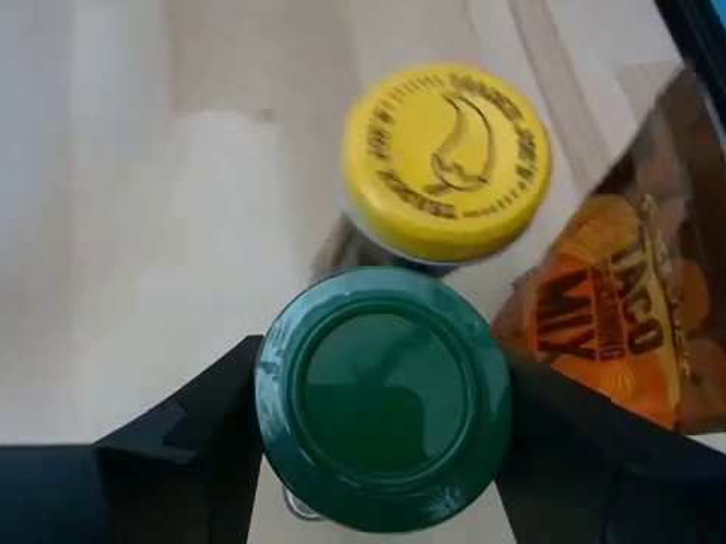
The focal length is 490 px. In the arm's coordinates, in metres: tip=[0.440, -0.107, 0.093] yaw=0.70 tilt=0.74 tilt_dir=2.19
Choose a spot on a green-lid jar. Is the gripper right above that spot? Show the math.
Green-lid jar: at (383, 396)
Going straight down, the gripper lands at: (358, 362)
Error right in the image ~ 0.000 m
Error up in the image ~ -0.011 m
Image right, in the arm's axes = (cos(yaw), sin(yaw)) = (cos(0.70), sin(0.70)) = (0.765, 0.644)
Image up, in the arm's axes = (-sin(yaw), cos(yaw)) = (-0.644, 0.765)
Move = error right * image right + error up * image up = 0.000 * (0.765, 0.644) + (-0.011) * (-0.644, 0.765) = (0.007, -0.008) m
Target = tip + move = (0.440, -0.107) + (0.007, -0.008) = (0.447, -0.115) m
Length of the move = sqrt(0.007**2 + (-0.008)**2) = 0.011 m
Lined up (within 0.02 m)? 0.011 < 0.02, so yes
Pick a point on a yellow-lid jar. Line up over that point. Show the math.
Yellow-lid jar: at (445, 159)
Going straight down, the gripper lands at: (358, 362)
Error right in the image ~ 0.018 m
Error up in the image ~ 0.042 m
Image right, in the arm's axes = (cos(yaw), sin(yaw)) = (cos(0.70), sin(0.70)) = (0.765, 0.644)
Image up, in the arm's axes = (-sin(yaw), cos(yaw)) = (-0.644, 0.765)
Move = error right * image right + error up * image up = 0.018 * (0.765, 0.644) + 0.042 * (-0.644, 0.765) = (-0.013, 0.044) m
Target = tip + move = (0.440, -0.107) + (-0.013, 0.044) = (0.427, -0.063) m
Length of the move = sqrt((-0.013)**2 + 0.044**2) = 0.046 m
Lined up before moving (within 0.02 m)? 0.046 >= 0.02, so no
